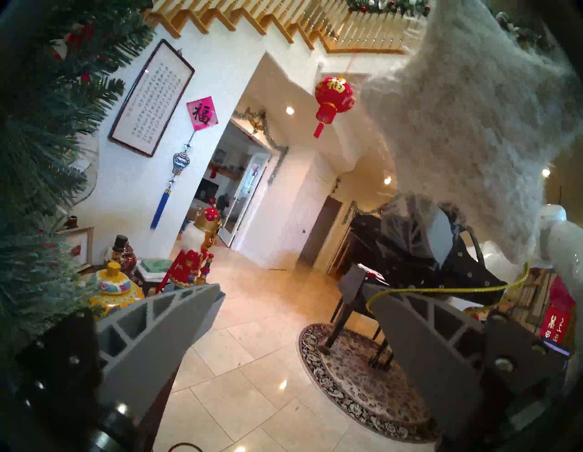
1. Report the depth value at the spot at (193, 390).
44.0 inches
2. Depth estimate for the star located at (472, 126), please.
2.8 inches
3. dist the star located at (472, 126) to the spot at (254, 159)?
178.3 inches
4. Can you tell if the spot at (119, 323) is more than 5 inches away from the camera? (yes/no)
no
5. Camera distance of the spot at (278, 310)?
105.0 inches
